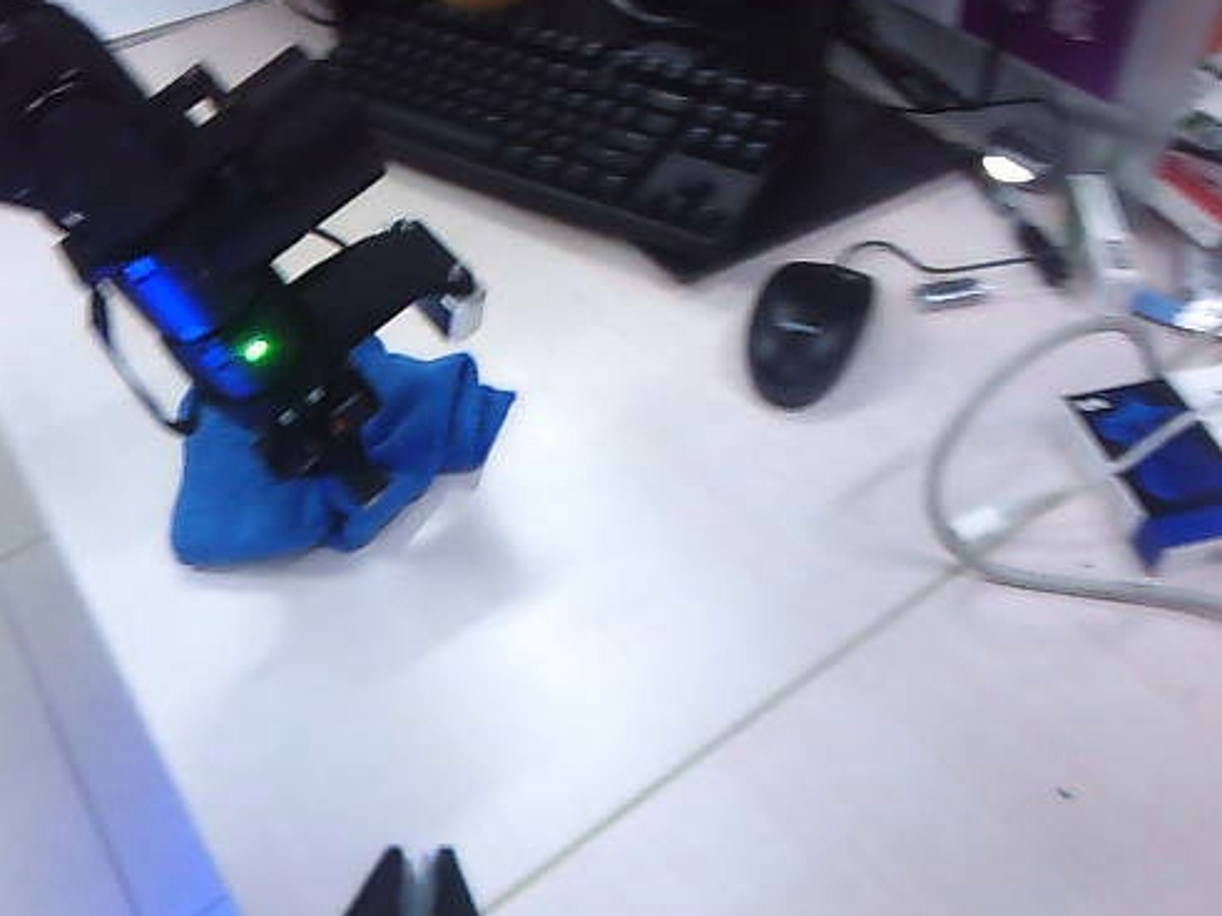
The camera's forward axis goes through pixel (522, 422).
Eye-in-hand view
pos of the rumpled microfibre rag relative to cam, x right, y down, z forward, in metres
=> (-0.131, 0.041, 0.554)
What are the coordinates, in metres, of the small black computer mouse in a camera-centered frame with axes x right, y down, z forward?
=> (0.151, -0.050, 0.599)
